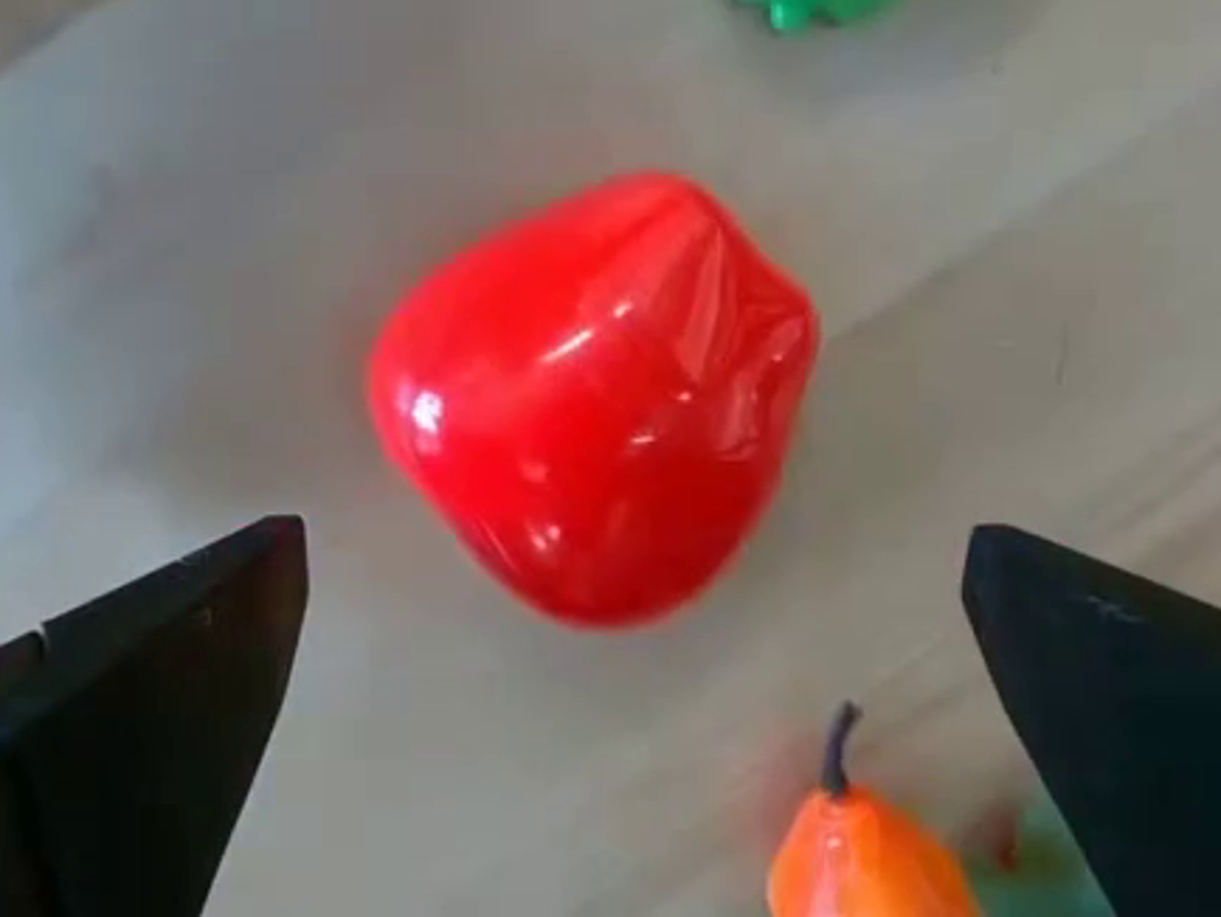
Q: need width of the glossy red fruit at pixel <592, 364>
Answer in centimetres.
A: It measures about 4.8 cm.
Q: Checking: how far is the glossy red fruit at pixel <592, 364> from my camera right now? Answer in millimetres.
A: The glossy red fruit at pixel <592, 364> sits about 101 mm away.
